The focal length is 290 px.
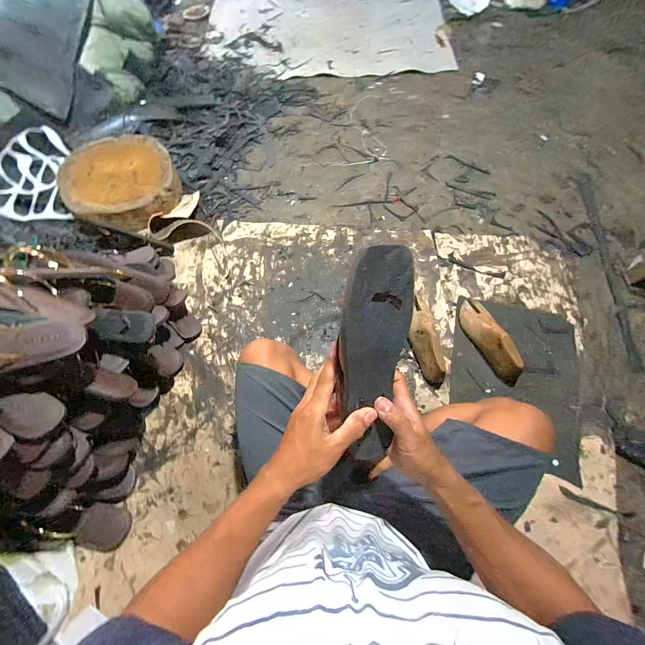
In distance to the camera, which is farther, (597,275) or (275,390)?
(597,275)

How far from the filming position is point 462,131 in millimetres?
1075

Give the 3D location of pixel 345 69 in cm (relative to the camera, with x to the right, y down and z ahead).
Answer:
(10.1, -115.1, 133.5)

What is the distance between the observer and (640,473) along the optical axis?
0.647 m

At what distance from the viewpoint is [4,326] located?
1.464 feet

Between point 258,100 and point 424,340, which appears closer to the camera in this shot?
point 424,340

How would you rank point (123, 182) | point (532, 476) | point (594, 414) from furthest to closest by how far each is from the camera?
1. point (123, 182)
2. point (594, 414)
3. point (532, 476)

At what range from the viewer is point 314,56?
137.6 cm

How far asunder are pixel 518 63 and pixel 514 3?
16.15 inches

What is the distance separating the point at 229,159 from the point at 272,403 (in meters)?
1.020

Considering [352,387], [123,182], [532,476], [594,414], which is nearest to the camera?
[352,387]

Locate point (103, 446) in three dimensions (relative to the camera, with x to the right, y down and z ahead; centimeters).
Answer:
(-46.1, 26.1, 59.2)

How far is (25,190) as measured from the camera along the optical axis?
3.219 feet

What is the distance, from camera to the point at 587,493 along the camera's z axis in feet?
2.093

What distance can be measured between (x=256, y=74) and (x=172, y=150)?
60.3 cm

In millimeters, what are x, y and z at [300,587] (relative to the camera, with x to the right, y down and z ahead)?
(-17, 205, 217)

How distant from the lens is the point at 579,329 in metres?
0.792

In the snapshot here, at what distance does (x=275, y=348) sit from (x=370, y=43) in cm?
162.9

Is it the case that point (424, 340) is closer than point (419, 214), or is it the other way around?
point (424, 340)

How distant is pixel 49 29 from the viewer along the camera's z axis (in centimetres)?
96.4

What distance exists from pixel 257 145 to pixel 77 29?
67.6 centimetres

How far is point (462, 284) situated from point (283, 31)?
1.580m

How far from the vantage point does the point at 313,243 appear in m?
0.939
